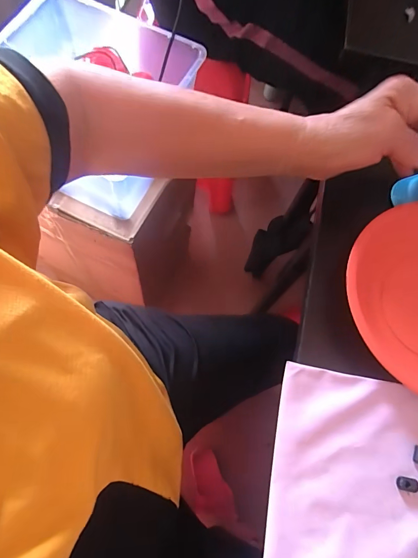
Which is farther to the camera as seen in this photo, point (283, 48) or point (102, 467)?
point (283, 48)

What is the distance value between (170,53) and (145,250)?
0.625 meters

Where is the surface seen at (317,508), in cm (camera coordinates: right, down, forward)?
(8.6, 18.7, 24.4)

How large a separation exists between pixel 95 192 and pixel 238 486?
791mm

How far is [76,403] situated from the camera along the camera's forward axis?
0.178 m

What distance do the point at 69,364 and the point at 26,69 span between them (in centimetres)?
22.1

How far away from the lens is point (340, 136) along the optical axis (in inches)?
12.01

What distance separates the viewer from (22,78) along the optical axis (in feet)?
0.850

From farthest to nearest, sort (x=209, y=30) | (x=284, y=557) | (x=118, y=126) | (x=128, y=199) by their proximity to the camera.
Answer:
(x=209, y=30), (x=128, y=199), (x=118, y=126), (x=284, y=557)

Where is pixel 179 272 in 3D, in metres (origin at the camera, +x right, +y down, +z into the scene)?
(-0.112, -0.001, 1.201)

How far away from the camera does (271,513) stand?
0.238 metres

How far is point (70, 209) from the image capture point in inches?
24.56

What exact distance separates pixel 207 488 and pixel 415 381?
74.8cm

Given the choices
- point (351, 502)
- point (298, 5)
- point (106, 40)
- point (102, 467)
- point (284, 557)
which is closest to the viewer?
point (102, 467)

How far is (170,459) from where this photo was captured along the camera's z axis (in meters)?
0.289

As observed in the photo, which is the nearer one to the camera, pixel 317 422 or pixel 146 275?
pixel 317 422

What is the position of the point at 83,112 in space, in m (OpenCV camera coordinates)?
(-0.113, -0.139, 0.315)

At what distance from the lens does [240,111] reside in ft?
1.058

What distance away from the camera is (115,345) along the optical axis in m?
0.227

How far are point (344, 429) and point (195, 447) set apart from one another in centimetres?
72.2

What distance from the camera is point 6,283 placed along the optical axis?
0.555 ft

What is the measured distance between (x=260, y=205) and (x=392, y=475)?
94.8 cm

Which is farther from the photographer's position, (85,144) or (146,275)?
(146,275)
